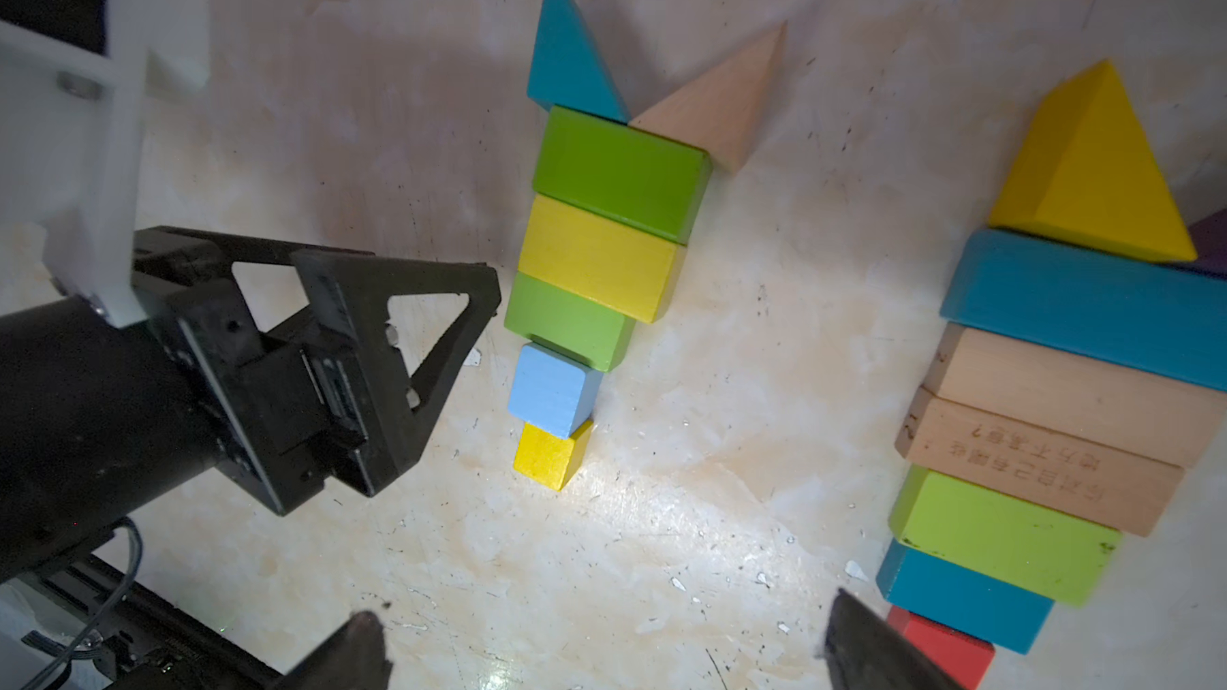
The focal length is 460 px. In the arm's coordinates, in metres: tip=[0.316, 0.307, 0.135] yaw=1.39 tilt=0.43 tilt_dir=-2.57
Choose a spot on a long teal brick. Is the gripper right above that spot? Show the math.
Long teal brick: pixel (1101, 310)
Spot straight below the gripper: (689, 448)
Error right in the image ≈ 0.131 m
Error up in the image ≈ 0.061 m
Image right, in the arm's axes = (cos(yaw), sin(yaw)) = (cos(1.39), sin(1.39)) = (0.180, 0.984)
Image up, in the arm's axes = (-sin(yaw), cos(yaw)) = (-0.984, 0.180)
Move = error right × image right + error up × image up = 0.131 × (0.180, 0.984) + 0.061 × (-0.984, 0.180) = (-0.036, 0.140) m
New position = tip + move = (0.316, 0.307) + (-0.036, 0.140) = (0.280, 0.447) m
Distance to move = √((-0.036)² + 0.140²) = 0.145 m
Lined up (within 0.02 m)? 0.145 ≥ 0.02, so no
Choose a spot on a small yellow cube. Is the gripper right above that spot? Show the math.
Small yellow cube: pixel (550, 454)
Spot straight below the gripper: (689, 448)
Error right in the image ≈ -0.058 m
Error up in the image ≈ 0.000 m
Image right, in the arm's axes = (cos(yaw), sin(yaw)) = (cos(1.39), sin(1.39)) = (0.180, 0.984)
Image up, in the arm's axes = (-sin(yaw), cos(yaw)) = (-0.984, 0.180)
Move = error right × image right + error up × image up = -0.058 × (0.180, 0.984) + 0.000 × (-0.984, 0.180) = (-0.010, -0.057) m
New position = tip + move = (0.316, 0.307) + (-0.010, -0.057) = (0.306, 0.250) m
Distance to move = √((-0.010)² + (-0.057)²) = 0.058 m
Lined up (within 0.02 m)? 0.058 ≥ 0.02, so no
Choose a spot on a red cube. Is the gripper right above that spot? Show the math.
Red cube: pixel (958, 652)
Spot straight below the gripper: (689, 448)
Error right in the image ≈ 0.107 m
Error up in the image ≈ -0.062 m
Image right, in the arm's axes = (cos(yaw), sin(yaw)) = (cos(1.39), sin(1.39)) = (0.180, 0.984)
Image up, in the arm's axes = (-sin(yaw), cos(yaw)) = (-0.984, 0.180)
Move = error right × image right + error up × image up = 0.107 × (0.180, 0.984) + (-0.062) × (-0.984, 0.180) = (0.080, 0.094) m
New position = tip + move = (0.316, 0.307) + (0.080, 0.094) = (0.396, 0.401) m
Distance to move = √(0.080² + 0.094²) = 0.123 m
Lined up (within 0.02 m)? 0.123 ≥ 0.02, so no
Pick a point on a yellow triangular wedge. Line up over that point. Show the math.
Yellow triangular wedge: pixel (1095, 170)
Spot straight below the gripper: (689, 448)
Error right in the image ≈ 0.117 m
Error up in the image ≈ 0.098 m
Image right, in the arm's axes = (cos(yaw), sin(yaw)) = (cos(1.39), sin(1.39)) = (0.180, 0.984)
Image up, in the arm's axes = (-sin(yaw), cos(yaw)) = (-0.984, 0.180)
Move = error right × image right + error up × image up = 0.117 × (0.180, 0.984) + 0.098 × (-0.984, 0.180) = (-0.075, 0.133) m
New position = tip + move = (0.316, 0.307) + (-0.075, 0.133) = (0.241, 0.440) m
Distance to move = √((-0.075)² + 0.133²) = 0.153 m
Lined up already (within 0.02 m)? 0.153 ≥ 0.02, so no
